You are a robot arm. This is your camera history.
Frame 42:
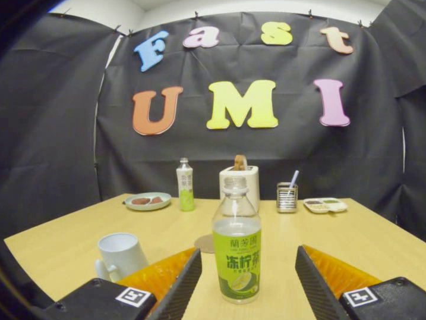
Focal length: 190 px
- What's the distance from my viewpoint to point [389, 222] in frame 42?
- about 0.355 meters
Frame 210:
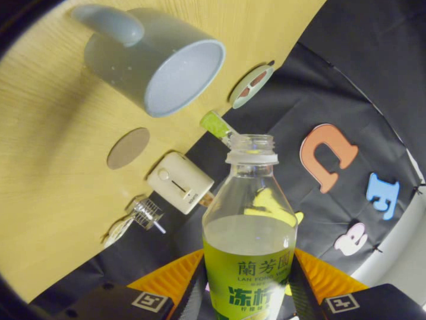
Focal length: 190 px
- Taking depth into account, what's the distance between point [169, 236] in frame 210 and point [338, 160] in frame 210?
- about 0.903 meters
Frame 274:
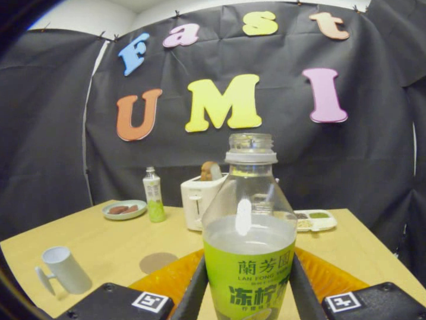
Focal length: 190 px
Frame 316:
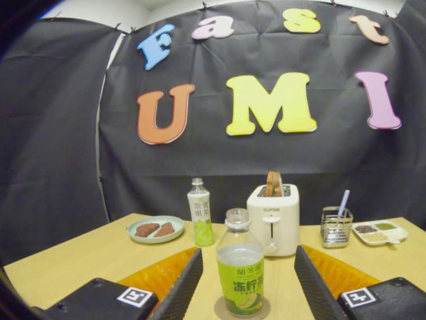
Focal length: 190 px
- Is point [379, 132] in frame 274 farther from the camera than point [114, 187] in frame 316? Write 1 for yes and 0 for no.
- 0
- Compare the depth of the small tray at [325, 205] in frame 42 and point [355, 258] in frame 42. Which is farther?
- the small tray at [325, 205] in frame 42
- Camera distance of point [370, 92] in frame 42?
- about 0.706 meters
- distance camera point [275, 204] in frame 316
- about 0.392 meters
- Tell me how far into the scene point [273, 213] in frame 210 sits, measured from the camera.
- about 0.095 meters
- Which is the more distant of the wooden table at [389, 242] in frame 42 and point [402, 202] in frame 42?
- point [402, 202] in frame 42
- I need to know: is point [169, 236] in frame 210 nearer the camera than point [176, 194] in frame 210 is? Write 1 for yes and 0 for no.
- 0
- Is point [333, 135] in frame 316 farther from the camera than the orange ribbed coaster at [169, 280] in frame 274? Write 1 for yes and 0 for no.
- 1
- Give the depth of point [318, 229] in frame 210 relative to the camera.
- about 0.785 meters
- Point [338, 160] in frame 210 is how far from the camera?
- about 0.763 meters
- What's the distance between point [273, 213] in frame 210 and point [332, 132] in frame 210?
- about 0.850 meters
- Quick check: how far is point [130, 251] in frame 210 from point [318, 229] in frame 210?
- about 0.980 meters
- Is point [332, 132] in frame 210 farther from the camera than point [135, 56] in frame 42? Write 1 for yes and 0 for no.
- 0
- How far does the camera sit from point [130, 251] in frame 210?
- about 0.820 meters
